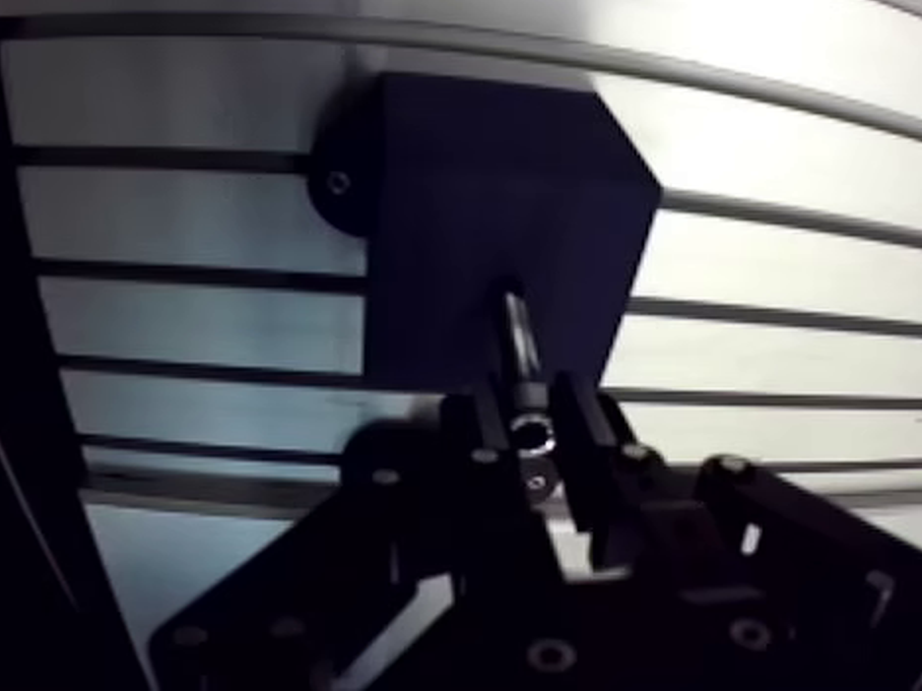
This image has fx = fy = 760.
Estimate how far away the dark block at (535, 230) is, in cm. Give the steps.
True size ≈ 7.5 cm
Opposite edges: (370, 232), (650, 230)
Size in pixels = √((650 - 370)² + (232 - 230)²) = 280 px
Distance = focal length · true size / size in pixels = 760 · 7.5 / 280 = 20.4 cm
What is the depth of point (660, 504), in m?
0.112
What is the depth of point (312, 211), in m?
0.269
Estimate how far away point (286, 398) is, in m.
0.326
